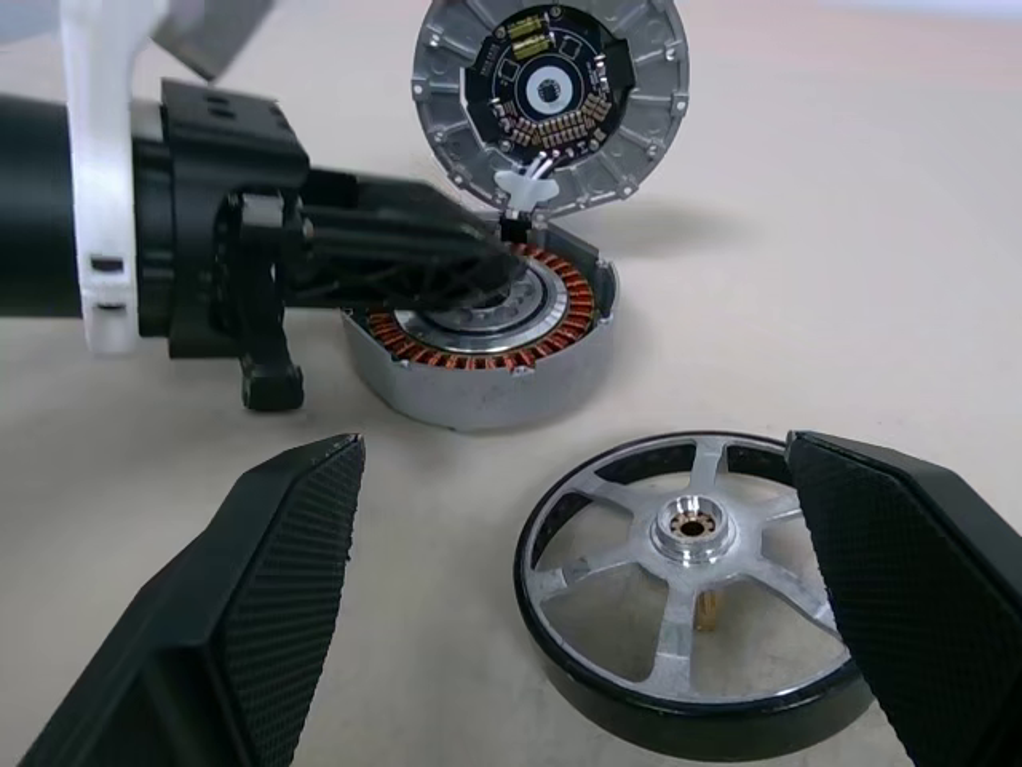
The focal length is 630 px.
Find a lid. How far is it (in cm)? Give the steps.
Location: (551, 107)
Endpoints: (417, 110), (685, 110)
Apparent span = 685 - 417 = 268 px
Actual span ~ 9.1 cm
Depth = focal length * actual span / apparent span = 630 * 9.1 / 268 = 21.4 cm
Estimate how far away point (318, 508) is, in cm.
8.2
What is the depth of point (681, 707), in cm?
10.8
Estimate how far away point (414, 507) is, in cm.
18.0
